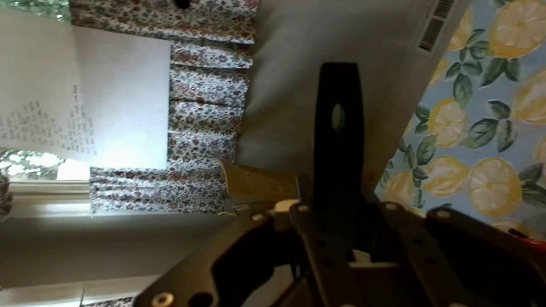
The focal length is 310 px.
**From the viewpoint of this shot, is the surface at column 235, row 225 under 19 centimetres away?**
Yes.

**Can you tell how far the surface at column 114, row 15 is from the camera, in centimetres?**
138.6

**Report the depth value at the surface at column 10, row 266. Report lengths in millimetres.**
1715

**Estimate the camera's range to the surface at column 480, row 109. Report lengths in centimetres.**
46.6

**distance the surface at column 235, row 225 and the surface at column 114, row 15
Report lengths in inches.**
62.4

